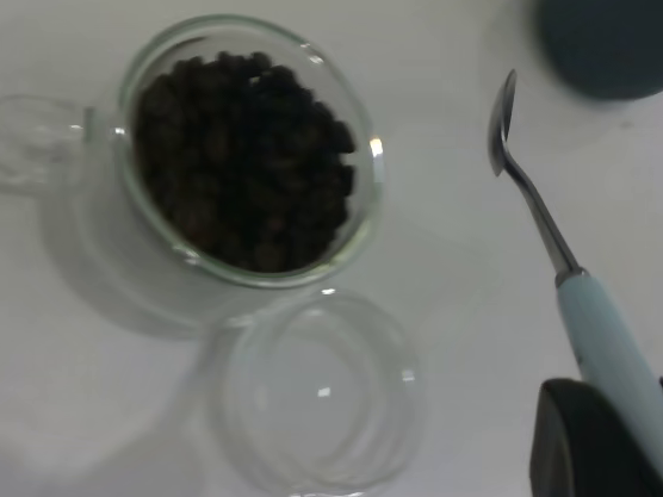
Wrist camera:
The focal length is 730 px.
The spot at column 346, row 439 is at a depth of 30.2 cm.
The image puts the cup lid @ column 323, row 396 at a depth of 30.2 cm.
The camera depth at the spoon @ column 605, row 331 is 11.1 cm.
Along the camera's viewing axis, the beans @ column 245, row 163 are 23.5 cm out.
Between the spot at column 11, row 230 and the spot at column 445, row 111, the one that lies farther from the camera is the spot at column 445, row 111.
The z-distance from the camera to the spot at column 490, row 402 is 34.1 cm.
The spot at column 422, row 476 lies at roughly 31.5 cm from the camera.
